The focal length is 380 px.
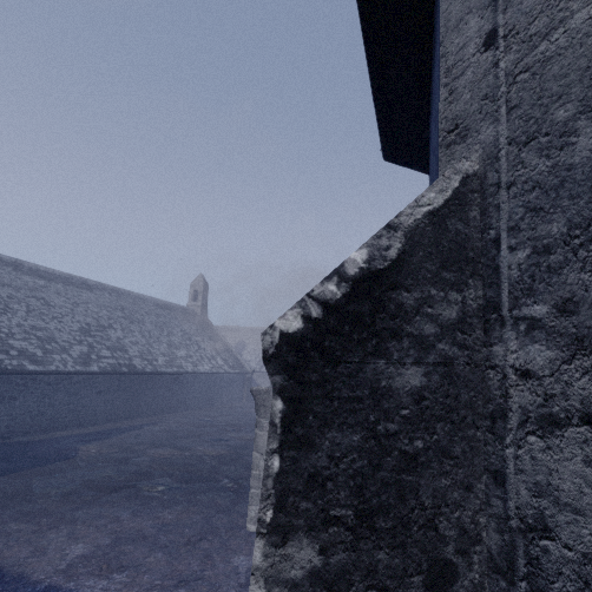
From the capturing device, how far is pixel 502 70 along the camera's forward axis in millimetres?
2047

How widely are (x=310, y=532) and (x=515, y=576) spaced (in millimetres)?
895

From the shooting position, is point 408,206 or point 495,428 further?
point 408,206

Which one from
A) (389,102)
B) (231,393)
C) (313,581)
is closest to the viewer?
(313,581)

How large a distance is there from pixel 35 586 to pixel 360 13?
941 centimetres

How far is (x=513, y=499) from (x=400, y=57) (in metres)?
4.26

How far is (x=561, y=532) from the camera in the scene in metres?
1.49

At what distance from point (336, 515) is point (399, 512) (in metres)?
0.29

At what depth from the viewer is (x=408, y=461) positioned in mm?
1795

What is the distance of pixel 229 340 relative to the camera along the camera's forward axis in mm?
54391

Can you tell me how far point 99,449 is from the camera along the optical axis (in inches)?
607

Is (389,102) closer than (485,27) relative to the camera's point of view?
No

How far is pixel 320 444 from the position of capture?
180cm

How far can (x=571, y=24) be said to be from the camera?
1775 mm

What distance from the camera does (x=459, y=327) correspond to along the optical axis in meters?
1.91

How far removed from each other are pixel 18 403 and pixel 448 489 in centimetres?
1987

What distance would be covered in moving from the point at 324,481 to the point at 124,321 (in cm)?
2816

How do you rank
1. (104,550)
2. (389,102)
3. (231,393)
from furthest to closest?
1. (231,393)
2. (104,550)
3. (389,102)

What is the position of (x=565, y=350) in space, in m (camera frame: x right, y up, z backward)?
(1.14, -0.23, -1.58)

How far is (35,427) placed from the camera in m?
17.3

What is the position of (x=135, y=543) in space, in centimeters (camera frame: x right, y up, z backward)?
(-341, -525, -799)

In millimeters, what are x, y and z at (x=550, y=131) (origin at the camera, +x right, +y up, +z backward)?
(1200, 775, -1780)

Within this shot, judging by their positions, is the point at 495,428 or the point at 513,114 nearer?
the point at 495,428
